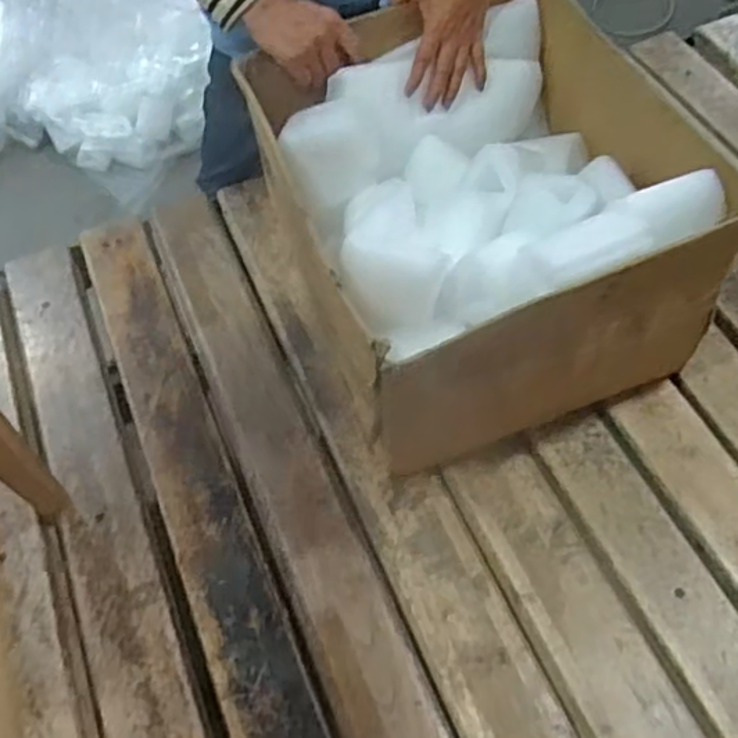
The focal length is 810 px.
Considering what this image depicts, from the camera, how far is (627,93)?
2.910ft

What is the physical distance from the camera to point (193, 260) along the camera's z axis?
108.1cm

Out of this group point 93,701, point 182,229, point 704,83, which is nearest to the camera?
point 93,701

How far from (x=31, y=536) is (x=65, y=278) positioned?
36.4 centimetres

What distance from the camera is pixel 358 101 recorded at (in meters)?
0.907

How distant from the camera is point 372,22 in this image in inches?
36.40

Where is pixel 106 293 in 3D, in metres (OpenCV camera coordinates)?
(-0.343, -0.099, 1.060)

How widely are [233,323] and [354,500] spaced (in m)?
0.288

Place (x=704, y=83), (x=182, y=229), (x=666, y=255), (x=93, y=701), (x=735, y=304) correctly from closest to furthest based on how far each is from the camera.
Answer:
(x=666, y=255)
(x=93, y=701)
(x=735, y=304)
(x=182, y=229)
(x=704, y=83)

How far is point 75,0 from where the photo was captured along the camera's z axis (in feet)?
6.469

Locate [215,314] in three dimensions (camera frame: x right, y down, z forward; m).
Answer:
(-0.195, -0.070, 1.030)

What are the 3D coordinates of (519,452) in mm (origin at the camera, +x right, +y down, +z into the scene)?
(166, 92, 896)

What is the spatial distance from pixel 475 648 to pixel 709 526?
27.6 cm

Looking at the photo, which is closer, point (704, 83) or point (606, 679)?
point (606, 679)

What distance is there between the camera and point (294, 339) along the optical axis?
1.011 meters

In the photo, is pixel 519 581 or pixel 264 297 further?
pixel 264 297

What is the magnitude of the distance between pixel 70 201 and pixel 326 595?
1.541m

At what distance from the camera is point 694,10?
2267 mm

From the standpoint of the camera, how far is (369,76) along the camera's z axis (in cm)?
92.0

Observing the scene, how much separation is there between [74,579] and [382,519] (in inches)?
12.80

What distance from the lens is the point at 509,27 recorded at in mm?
948

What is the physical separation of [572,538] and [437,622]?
0.166m

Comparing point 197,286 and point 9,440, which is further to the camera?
point 197,286
